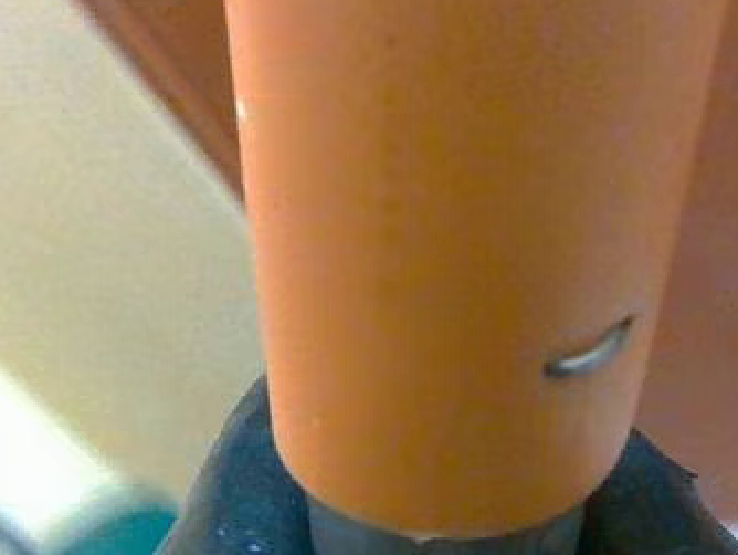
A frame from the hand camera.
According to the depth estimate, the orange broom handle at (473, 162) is 5.3 centimeters from the camera.
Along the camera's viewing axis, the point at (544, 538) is 6.2 centimeters out.
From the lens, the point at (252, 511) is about 6.6 centimeters away.
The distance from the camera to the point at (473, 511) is 5.8 centimeters.
